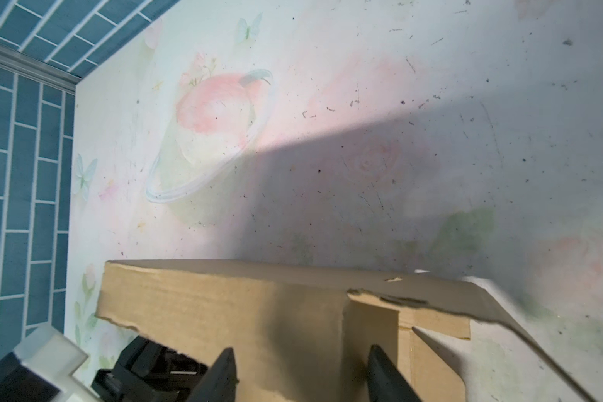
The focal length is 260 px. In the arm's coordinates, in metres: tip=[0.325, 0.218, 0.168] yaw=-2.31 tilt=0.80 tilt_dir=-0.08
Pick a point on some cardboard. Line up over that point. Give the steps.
Cardboard: pixel (300, 320)
Going straight down, the gripper lands at: (297, 359)
Error right in the image ≈ 0.001 m
Error up in the image ≈ 0.013 m
Image right, in the arm's axes = (cos(yaw), sin(yaw)) = (cos(-2.31), sin(-2.31)) = (-0.674, -0.739)
Image up, in the arm's axes = (-sin(yaw), cos(yaw)) = (0.739, -0.674)
Move = error right · image right + error up · image up = 0.001 · (-0.674, -0.739) + 0.013 · (0.739, -0.674) = (0.009, -0.010) m
Goal = tip + move = (0.325, 0.218) + (0.009, -0.010) = (0.334, 0.208) m
Distance to move = √(0.009² + (-0.010)²) = 0.013 m
Lined up before moving (within 0.02 m)? 0.013 < 0.02, so yes
